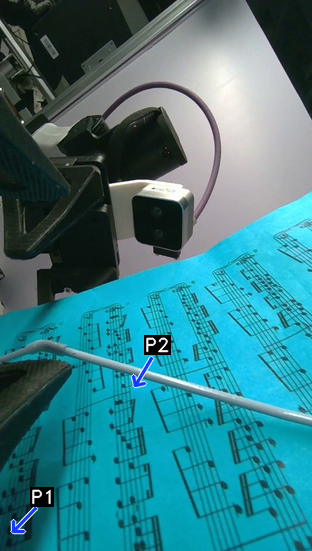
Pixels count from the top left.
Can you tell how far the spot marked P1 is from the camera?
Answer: about 8.5 cm
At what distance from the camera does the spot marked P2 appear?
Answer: about 11.2 cm
